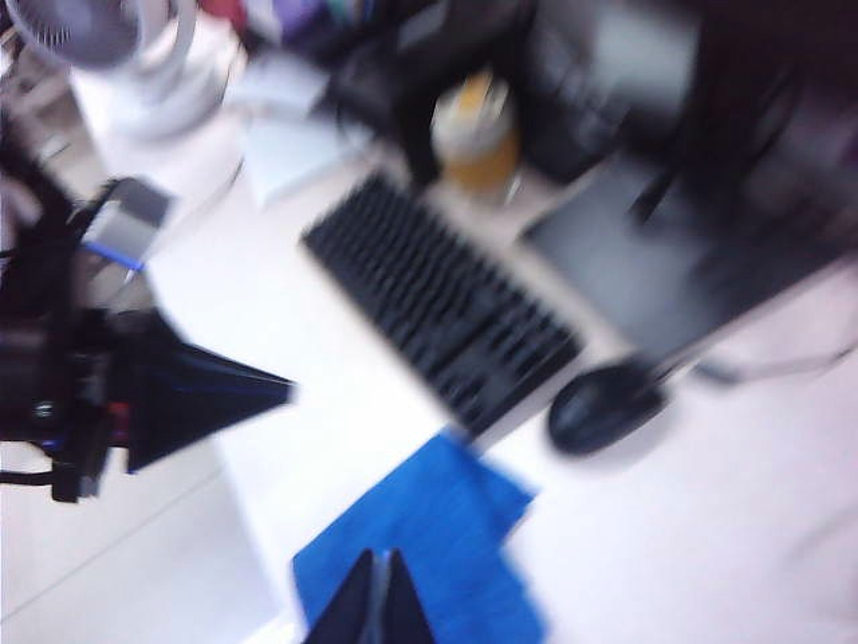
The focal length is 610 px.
For a narrow frame that holds only half the photo, right or left, which half should go in so the mouse is included?
Answer: right
If the mouse were shoved to the right across the picture, would it head toward the edge or the middle?
Answer: the edge
Viewed upside down, would the mouse look lower in the photo than the blue rag?
Answer: yes
